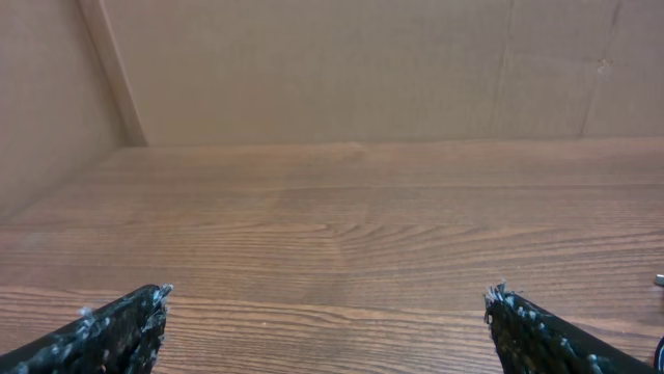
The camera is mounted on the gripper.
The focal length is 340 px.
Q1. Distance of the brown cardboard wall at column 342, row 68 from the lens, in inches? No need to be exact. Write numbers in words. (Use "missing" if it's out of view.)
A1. Twenty-two inches.

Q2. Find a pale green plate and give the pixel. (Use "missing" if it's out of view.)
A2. missing

